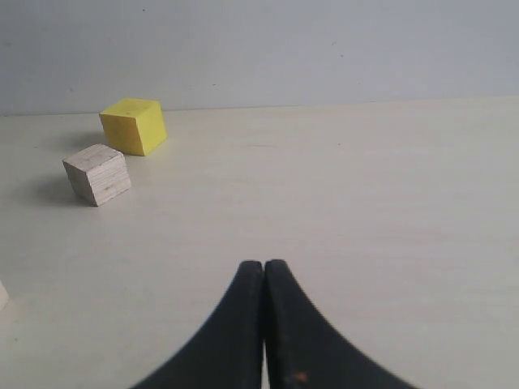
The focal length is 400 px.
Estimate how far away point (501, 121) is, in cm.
59.0
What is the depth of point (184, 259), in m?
0.389
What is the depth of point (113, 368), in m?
0.300
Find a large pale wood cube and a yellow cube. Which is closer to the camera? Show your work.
Large pale wood cube: at (96, 170), depth ≈ 45.6 cm
Yellow cube: at (134, 126), depth ≈ 54.5 cm
Depths: 45.6 < 54.5
Closer: large pale wood cube
